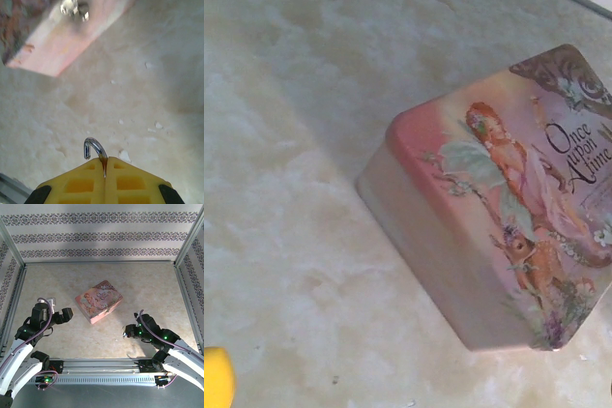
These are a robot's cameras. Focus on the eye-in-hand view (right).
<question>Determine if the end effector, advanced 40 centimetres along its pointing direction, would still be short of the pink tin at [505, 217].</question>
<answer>No</answer>
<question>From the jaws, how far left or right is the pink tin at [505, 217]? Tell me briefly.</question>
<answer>I'd say 5.3 centimetres right.</answer>
